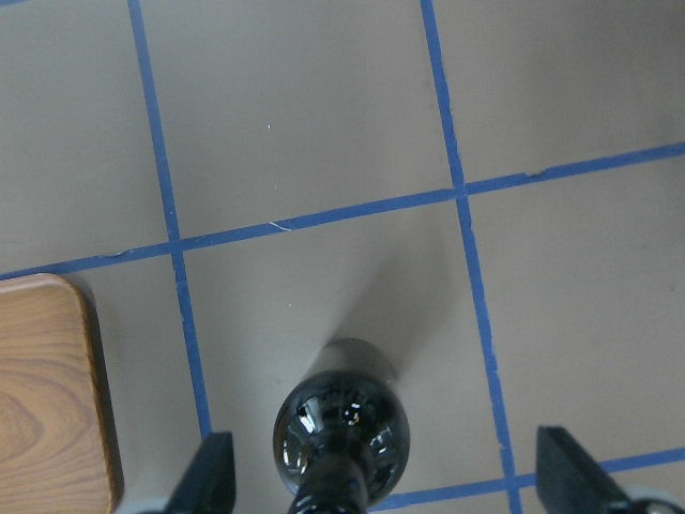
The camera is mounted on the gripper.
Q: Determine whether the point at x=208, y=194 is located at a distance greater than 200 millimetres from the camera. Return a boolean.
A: True
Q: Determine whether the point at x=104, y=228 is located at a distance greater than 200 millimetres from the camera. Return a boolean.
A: True
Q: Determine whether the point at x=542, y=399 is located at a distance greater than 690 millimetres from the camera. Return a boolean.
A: False
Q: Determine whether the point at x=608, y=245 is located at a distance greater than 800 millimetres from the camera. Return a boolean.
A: False
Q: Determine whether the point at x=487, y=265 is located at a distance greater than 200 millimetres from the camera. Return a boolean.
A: True
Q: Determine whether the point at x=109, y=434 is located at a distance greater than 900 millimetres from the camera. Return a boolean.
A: False
